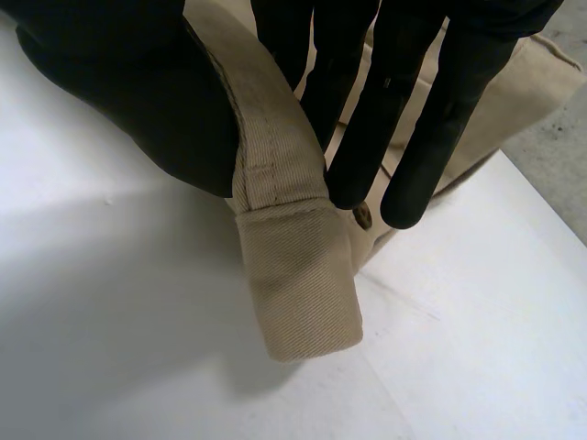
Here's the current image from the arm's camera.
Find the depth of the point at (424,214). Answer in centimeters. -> Approx. 28.9 centimetres
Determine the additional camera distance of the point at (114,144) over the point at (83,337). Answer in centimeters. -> Approx. 4.6 centimetres
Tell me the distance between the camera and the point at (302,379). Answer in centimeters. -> Approx. 14.7 centimetres
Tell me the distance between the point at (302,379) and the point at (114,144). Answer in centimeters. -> Approx. 13.2 centimetres
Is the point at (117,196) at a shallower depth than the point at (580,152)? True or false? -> True
